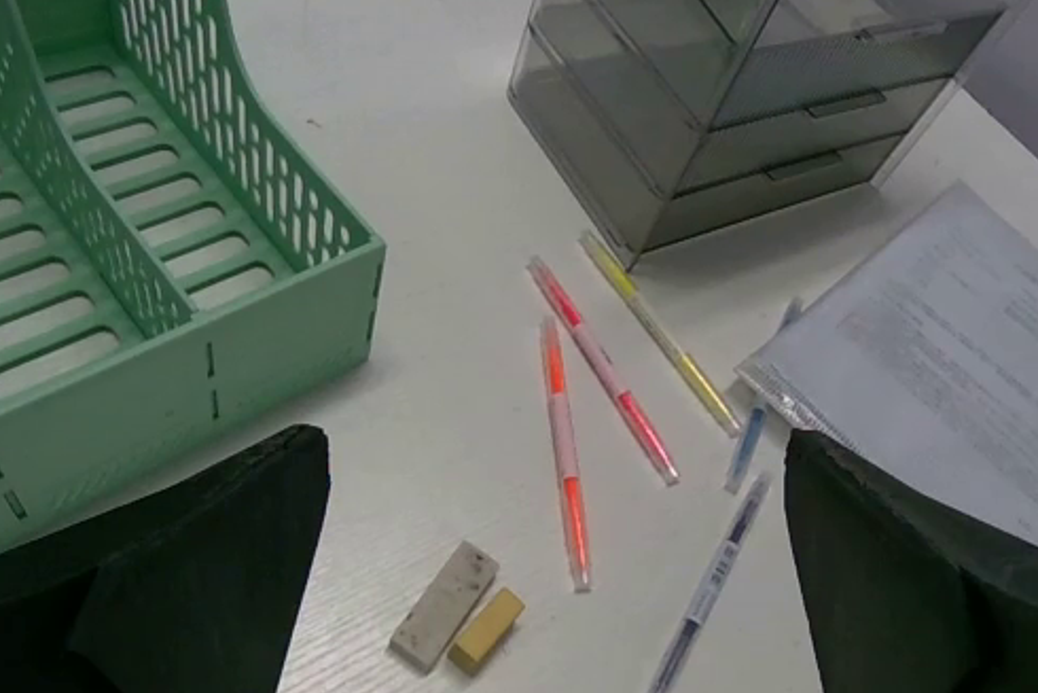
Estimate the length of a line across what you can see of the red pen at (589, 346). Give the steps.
Physical size ≈ 15.4 cm
Edge pixels: (534, 260), (675, 481)
Apparent size = √((675 - 534)² + (481 - 260)²) = 262 px
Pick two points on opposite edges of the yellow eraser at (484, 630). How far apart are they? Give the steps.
Physical size ≈ 3.7 cm
Edge pixels: (458, 666), (513, 594)
Apparent size = √((513 - 458)² + (666 - 594)²) = 91 px
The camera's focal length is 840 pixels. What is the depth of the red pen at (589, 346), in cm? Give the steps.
Depth = focal length × physical size / apparent size = 840 × 15.4 / 262 = 49.4 cm
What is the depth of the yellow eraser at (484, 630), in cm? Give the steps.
Depth = focal length × physical size / apparent size = 840 × 3.7 / 91 = 34.2 cm
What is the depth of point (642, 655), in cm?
37.9
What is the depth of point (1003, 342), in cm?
58.1
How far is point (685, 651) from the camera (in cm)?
38.4
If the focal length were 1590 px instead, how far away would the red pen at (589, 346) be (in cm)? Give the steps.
Depth = focal length × physical size / apparent size = 1590 × 15.4 / 262 = 93.5 cm
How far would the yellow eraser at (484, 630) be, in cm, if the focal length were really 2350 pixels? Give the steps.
Depth = focal length × physical size / apparent size = 2350 × 3.7 / 91 = 95.5 cm
